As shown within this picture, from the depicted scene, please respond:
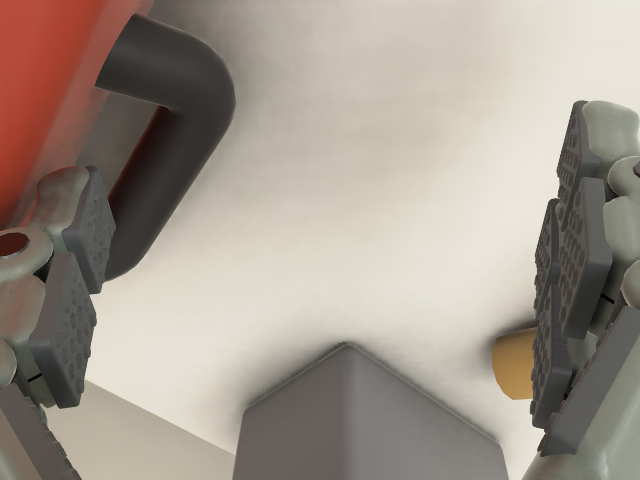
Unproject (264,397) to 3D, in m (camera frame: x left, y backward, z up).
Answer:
(0.028, -0.298, -0.078)

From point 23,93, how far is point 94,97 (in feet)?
0.194

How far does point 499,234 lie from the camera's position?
0.233m

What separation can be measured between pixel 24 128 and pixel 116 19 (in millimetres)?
29

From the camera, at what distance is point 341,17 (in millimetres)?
182

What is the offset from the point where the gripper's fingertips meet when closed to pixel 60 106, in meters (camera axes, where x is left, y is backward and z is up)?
(0.046, 0.036, 0.013)

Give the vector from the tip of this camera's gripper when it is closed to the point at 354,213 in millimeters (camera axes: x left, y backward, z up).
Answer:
(-14, -83, -1)

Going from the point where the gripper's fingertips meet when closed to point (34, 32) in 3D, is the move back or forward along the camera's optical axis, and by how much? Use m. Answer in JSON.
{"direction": "back", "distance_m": 0.052}

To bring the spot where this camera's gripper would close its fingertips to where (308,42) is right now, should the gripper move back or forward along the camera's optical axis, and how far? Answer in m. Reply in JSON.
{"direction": "forward", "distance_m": 0.041}

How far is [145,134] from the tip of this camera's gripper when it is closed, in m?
0.058

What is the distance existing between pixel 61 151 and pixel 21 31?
0.194ft

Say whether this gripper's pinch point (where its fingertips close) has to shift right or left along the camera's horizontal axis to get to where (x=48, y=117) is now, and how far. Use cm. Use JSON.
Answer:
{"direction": "left", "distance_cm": 4.7}

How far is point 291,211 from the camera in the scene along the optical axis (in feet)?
0.751

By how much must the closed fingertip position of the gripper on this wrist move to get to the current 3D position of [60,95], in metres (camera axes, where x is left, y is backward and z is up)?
(0.044, 0.040, 0.014)

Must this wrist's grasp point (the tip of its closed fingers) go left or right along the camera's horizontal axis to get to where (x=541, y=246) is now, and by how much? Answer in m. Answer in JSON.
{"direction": "right", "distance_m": 0.055}

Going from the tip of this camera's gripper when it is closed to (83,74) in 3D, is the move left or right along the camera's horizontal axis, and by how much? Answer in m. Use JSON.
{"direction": "left", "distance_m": 0.043}

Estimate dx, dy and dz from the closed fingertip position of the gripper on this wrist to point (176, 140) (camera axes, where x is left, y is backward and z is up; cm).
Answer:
(3.8, -2.0, 1.6)

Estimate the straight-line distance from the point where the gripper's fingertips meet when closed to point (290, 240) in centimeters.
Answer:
9.4

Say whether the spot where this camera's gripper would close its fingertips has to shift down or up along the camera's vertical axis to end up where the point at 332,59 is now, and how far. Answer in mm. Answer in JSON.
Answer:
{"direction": "up", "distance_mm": 46}

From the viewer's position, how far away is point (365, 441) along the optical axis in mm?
238
